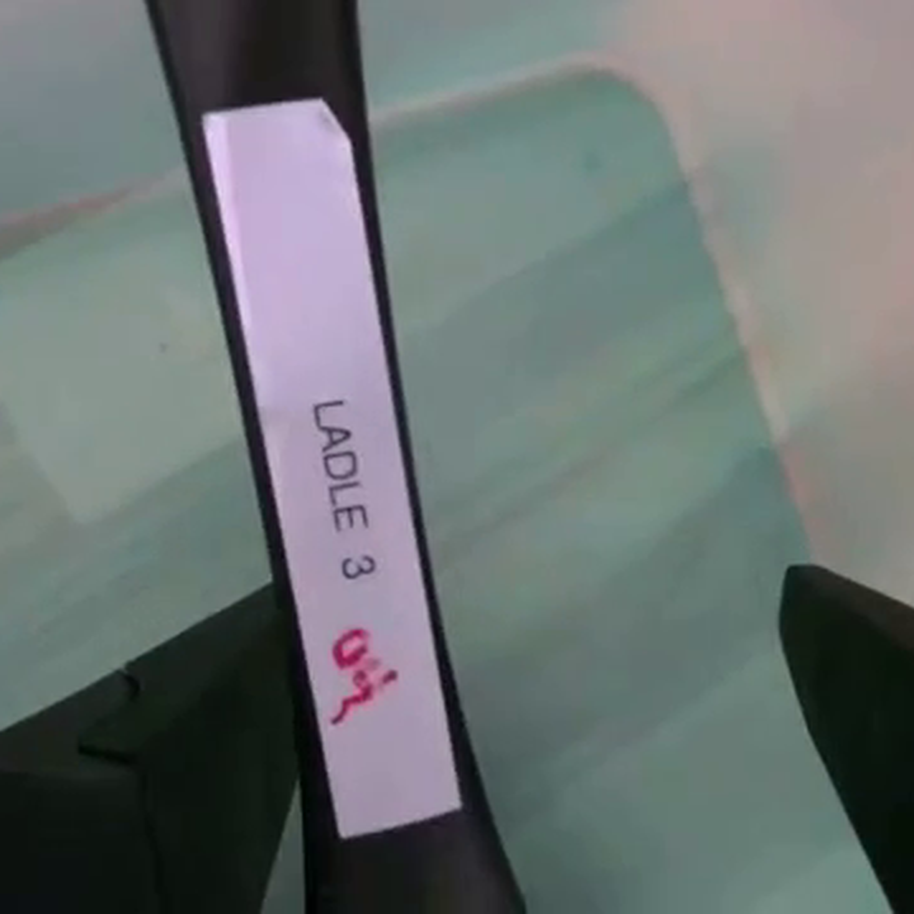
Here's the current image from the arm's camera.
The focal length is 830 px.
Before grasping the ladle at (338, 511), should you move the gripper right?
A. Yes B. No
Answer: B
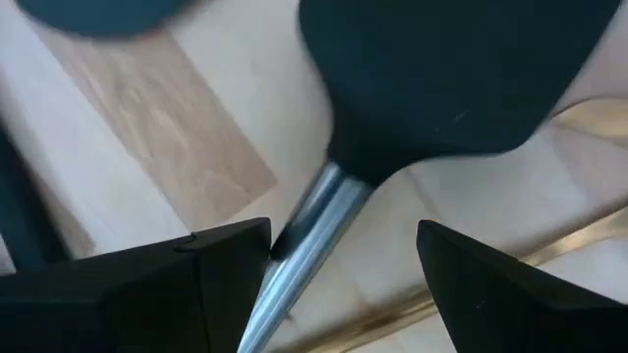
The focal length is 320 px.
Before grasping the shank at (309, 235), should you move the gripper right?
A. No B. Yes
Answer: A
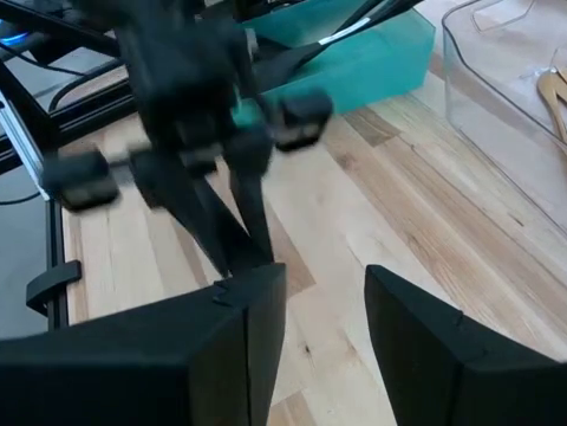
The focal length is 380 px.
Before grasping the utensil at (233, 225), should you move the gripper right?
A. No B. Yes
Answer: A
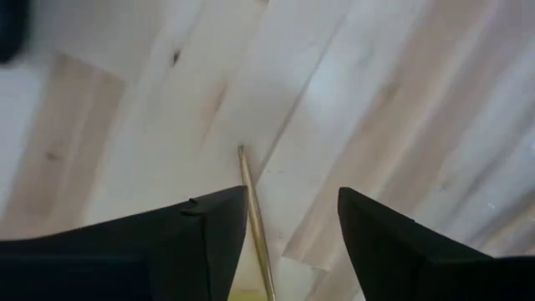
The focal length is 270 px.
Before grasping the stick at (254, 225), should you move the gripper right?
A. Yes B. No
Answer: B
